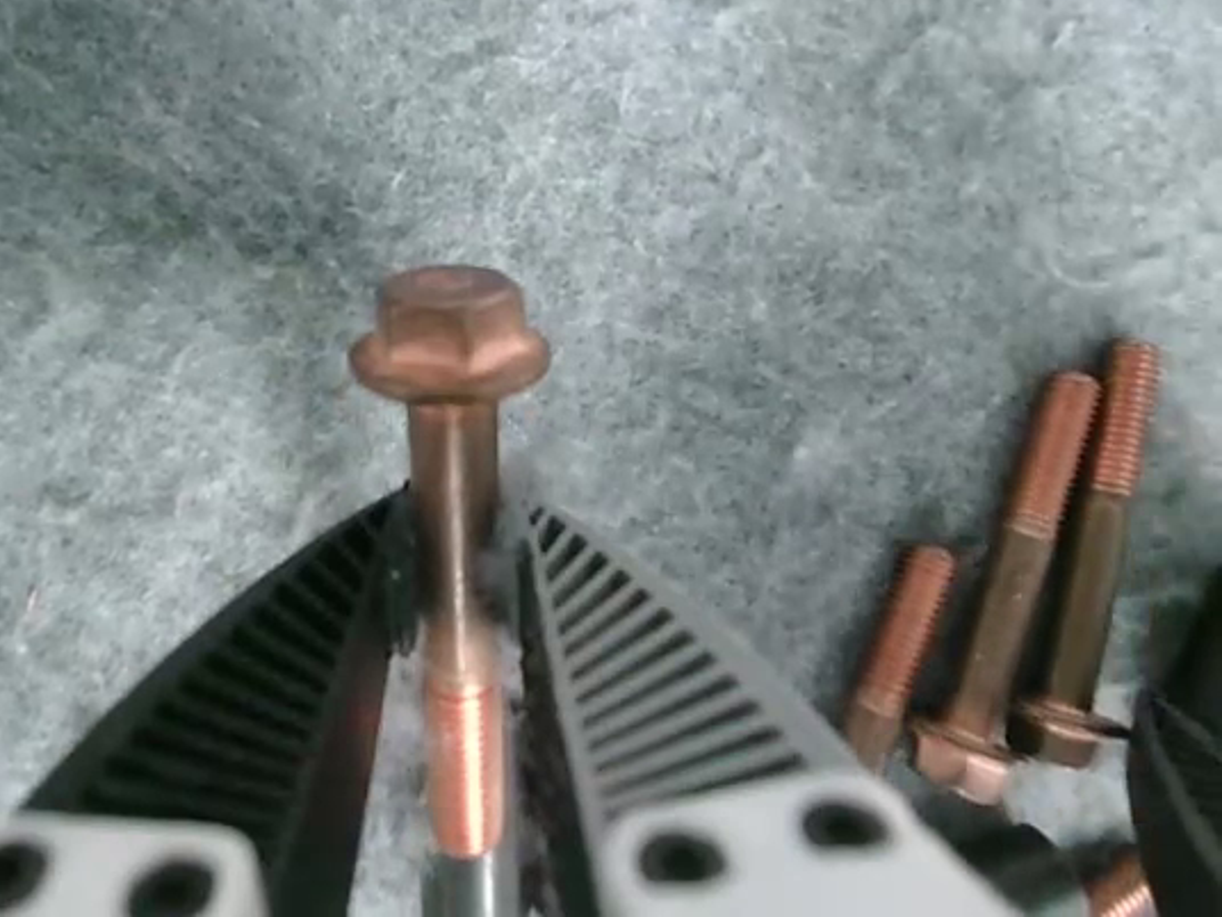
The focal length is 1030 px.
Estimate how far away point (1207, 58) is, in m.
0.179
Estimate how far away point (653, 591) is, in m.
0.108
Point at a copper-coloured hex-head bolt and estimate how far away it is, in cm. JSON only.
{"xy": [1056, 724], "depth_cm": 16.7}
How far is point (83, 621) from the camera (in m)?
0.162
